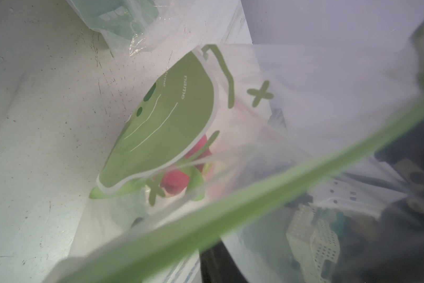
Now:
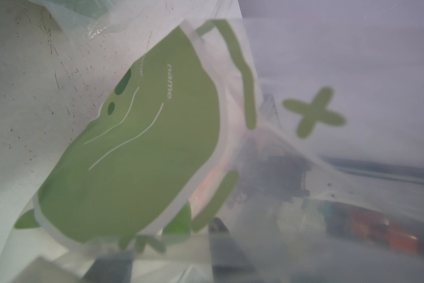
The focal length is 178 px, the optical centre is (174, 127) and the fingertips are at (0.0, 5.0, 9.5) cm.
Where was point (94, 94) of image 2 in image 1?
[126, 99]
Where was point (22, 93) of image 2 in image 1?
[75, 96]
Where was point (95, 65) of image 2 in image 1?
[127, 76]
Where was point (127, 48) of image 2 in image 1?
[152, 63]
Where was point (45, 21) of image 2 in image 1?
[95, 42]
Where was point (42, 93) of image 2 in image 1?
[88, 96]
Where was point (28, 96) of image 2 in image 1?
[79, 98]
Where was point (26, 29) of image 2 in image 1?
[81, 48]
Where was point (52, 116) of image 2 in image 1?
[94, 115]
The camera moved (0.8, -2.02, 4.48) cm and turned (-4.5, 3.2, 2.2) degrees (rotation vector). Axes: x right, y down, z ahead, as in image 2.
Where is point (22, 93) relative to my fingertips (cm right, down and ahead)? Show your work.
Same point in image 1: (75, 96)
Lens distortion: small
Without the rotation = (75, 96) rotated by (4.5, -3.2, -2.2) degrees = (58, 84)
Shift in x = 58 - 22 = 36 px
Pixels from centre = 58 - 174 = -116 px
Depth = (focal length * move right - pixels from centre * move ahead) / shift = (178 * 0.8 - (-116) * 4.48) / 36 = (142.4 - (-519.68)) / 36 = 662.08 / 36 = 18.4 cm
Right of the camera ≈ -15.8 cm
Down from the camera ≈ -3.3 cm
Offset = (right, down, depth) - fingertips = (-15.8, -3.3, 18.4) - (0.0, 5.0, 9.5) = (-15.8, -8.3, 8.9) cm
Between the fingers? no
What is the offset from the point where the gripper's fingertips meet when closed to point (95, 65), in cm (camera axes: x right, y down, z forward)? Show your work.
Same point in image 1: (127, 76)
Lens distortion: small
Without the rotation = (127, 76) rotated by (4.5, -3.2, -2.2) degrees = (113, 62)
Shift in x = 113 - 95 = 18 px
Pixels from centre = 113 - 174 = -61 px
Depth = (focal length * move right - pixels from centre * move ahead) / shift = (178 * 0.8 - (-61) * 4.48) / 18 = (142.4 - (-273.28)) / 18 = 415.68 / 18 = 23.1 cm
Right of the camera ≈ -10.3 cm
Down from the camera ≈ -7.5 cm
Offset = (right, down, depth) - fingertips = (-10.3, -7.5, 23.1) - (0.0, 5.0, 9.5) = (-10.3, -12.5, 13.6) cm
Between the fingers? no
